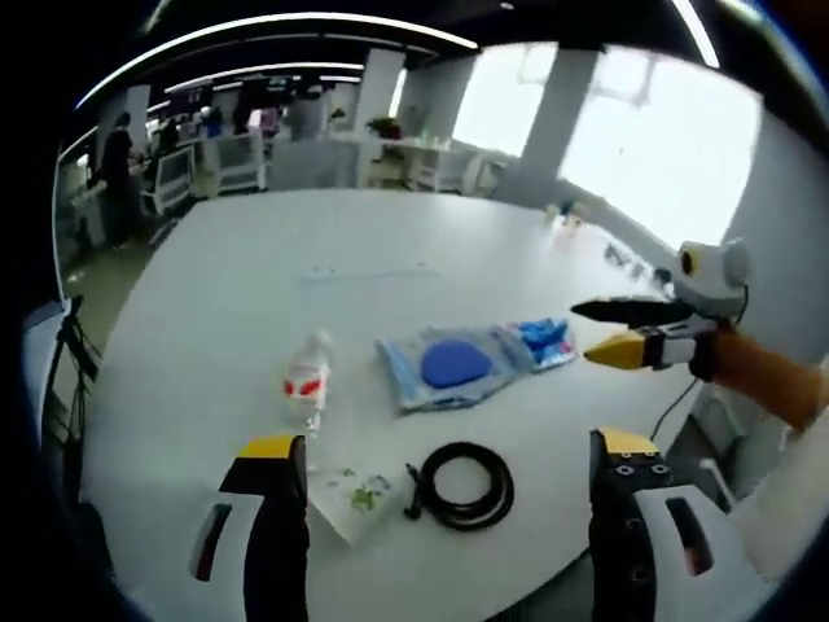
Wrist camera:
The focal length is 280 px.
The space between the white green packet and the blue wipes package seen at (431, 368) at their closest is 0.073 m.
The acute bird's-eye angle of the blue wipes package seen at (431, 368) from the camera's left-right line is 17 deg.
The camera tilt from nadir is 51 deg.
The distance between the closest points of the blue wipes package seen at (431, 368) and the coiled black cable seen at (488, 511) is 0.050 m.
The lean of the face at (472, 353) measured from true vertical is 88 deg.
